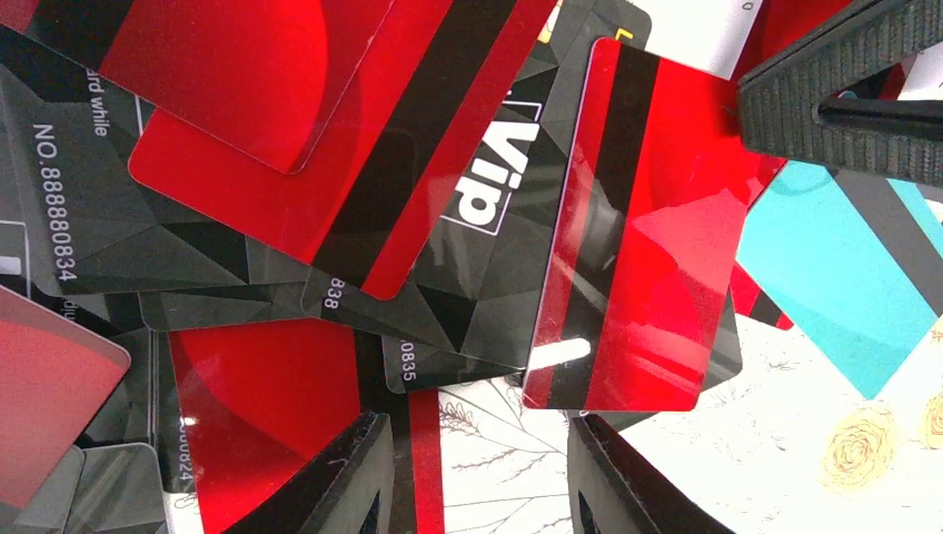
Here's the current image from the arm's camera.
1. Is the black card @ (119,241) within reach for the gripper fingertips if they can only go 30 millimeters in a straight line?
no
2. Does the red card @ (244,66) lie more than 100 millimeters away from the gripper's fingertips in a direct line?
no
